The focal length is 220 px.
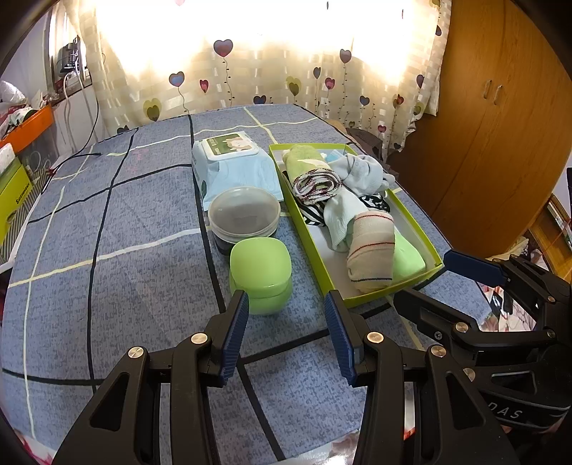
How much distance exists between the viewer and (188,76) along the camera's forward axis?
453mm

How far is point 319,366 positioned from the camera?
17.0 centimetres

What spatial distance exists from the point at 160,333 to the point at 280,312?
0.12 meters

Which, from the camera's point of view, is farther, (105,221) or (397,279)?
(105,221)

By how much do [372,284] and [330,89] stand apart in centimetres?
81.0

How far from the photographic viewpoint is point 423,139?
815 millimetres

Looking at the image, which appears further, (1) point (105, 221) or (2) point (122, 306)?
(1) point (105, 221)

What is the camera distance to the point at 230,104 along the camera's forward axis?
62.9 centimetres

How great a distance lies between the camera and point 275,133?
0.45 meters

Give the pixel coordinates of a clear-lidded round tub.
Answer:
(245, 215)

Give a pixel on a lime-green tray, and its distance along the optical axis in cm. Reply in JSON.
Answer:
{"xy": [308, 239], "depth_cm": 22.9}

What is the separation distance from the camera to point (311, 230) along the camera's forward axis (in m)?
0.27

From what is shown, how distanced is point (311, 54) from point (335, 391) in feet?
2.72

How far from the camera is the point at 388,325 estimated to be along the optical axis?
0.645ft

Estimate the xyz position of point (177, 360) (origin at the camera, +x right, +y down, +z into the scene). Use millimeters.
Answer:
(-38, 42, 63)

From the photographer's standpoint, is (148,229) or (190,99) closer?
(148,229)

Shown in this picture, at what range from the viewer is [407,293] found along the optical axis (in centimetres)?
10.9

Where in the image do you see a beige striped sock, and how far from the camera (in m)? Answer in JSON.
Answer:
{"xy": [370, 247], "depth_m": 0.201}

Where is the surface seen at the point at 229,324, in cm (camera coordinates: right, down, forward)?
(-2.3, 3.6, 8.7)

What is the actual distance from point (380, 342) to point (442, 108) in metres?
1.09

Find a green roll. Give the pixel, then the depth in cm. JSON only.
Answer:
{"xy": [311, 172], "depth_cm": 22.3}

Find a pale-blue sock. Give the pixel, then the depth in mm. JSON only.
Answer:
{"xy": [361, 172], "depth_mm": 263}

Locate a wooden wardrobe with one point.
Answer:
(501, 125)
